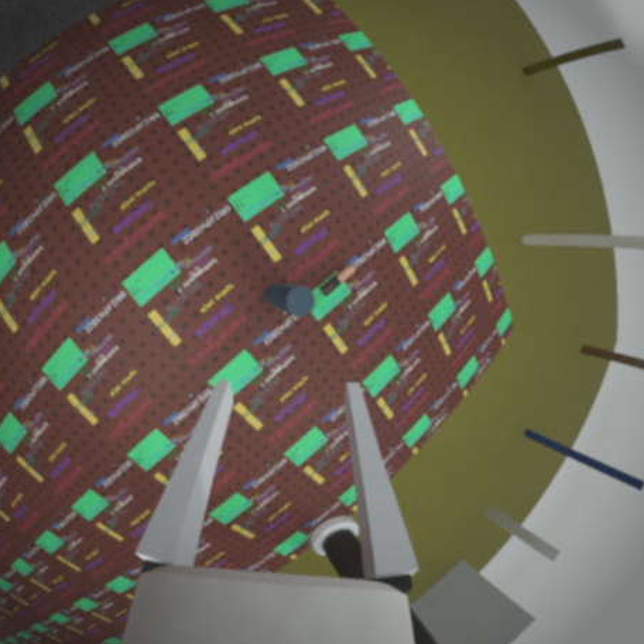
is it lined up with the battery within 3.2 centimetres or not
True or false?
false
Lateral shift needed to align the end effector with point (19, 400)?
left by 34.7 centimetres
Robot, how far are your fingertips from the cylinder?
12.2 centimetres
